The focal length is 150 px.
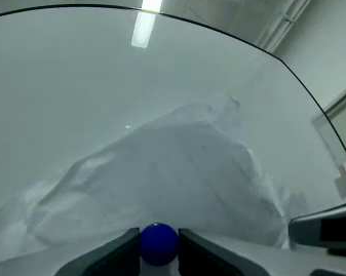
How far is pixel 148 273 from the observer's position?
0.09 meters

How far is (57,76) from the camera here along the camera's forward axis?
0.510ft

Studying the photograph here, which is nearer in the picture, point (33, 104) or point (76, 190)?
point (76, 190)

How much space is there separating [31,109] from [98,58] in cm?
12.1

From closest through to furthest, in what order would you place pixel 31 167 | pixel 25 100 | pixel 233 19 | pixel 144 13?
pixel 31 167, pixel 25 100, pixel 144 13, pixel 233 19

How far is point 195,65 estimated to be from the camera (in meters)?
0.27

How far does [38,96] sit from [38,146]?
2.58 inches

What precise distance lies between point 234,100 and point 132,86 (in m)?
0.16

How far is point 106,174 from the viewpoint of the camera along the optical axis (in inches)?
4.50

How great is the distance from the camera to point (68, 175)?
10.2 centimetres

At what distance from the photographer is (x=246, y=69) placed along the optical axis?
1.198 ft

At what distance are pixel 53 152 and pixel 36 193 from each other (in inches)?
1.47

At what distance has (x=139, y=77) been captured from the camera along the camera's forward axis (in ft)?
0.65

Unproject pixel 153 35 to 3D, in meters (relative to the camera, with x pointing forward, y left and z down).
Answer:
(0.300, 0.037, -0.219)

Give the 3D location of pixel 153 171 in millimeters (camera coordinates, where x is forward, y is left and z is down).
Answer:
(130, 17, 29)

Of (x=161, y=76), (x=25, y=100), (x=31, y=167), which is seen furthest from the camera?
(x=161, y=76)

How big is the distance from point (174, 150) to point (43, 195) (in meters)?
0.12

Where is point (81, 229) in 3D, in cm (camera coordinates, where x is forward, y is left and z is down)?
(8.6, 6.3, 6.3)

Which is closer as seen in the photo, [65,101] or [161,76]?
[65,101]

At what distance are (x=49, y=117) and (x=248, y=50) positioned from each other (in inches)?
24.48

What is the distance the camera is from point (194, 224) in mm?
116

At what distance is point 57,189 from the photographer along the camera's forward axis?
0.09 m

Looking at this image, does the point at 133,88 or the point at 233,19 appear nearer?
the point at 133,88
